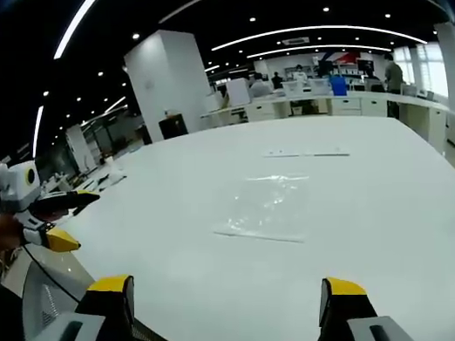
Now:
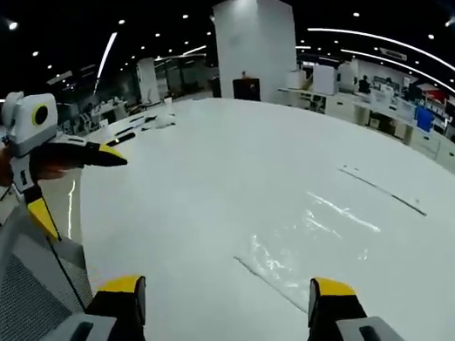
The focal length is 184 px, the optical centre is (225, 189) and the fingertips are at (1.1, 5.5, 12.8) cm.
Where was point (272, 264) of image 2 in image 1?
[237, 224]
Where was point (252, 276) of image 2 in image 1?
[232, 237]
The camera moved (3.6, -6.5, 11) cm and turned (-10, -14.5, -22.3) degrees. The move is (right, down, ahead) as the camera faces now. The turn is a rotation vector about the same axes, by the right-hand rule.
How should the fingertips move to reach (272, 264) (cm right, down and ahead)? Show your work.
Same point in image 1: (237, 224)
Lens distortion: too large to triangulate
Depth by eye ~ 23.0 cm
Right of the camera ~ 6.3 cm
Down from the camera ~ 10.2 cm
From the fingertips = (right, down, depth) - fingertips = (6.3, 10.2, 23.0) - (1.1, 5.5, 12.8) = (5.2, 4.7, 10.2) cm
Between the fingers? no
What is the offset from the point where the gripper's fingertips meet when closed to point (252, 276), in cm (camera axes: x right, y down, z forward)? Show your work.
Same point in image 1: (232, 237)
Lens distortion: too large to triangulate
Depth by eye ~ 22.0 cm
Right of the camera ~ 3.5 cm
Down from the camera ~ 11.2 cm
From the fingertips = (right, down, depth) - fingertips = (3.5, 11.2, 22.0) - (1.1, 5.5, 12.8) = (2.4, 5.7, 9.2) cm
Between the fingers? no
